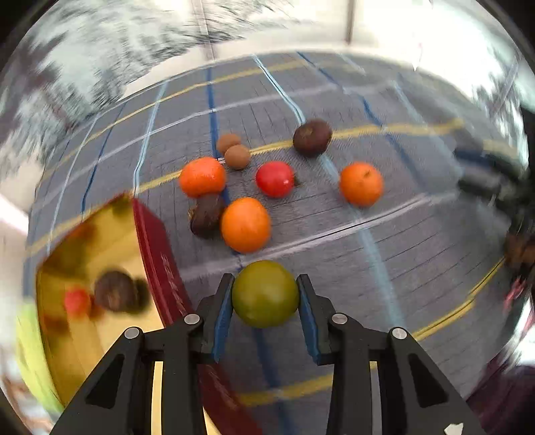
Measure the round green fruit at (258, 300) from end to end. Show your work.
Actual span ≈ 3.5 cm
Edge pixels: (241, 318), (288, 271)
Span in the image = √((288 - 241)² + (318 - 271)²) = 66 px
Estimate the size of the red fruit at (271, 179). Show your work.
Actual span ≈ 3.2 cm
Edge pixels: (255, 179), (294, 179)
Span in the image = 294 - 255 = 39 px
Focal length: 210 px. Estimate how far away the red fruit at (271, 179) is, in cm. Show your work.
Depth = focal length · actual span / span in the image = 210 · 3.2 / 39 = 17.2 cm
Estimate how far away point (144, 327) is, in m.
0.140
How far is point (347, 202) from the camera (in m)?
0.175
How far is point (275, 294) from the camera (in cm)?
9.6
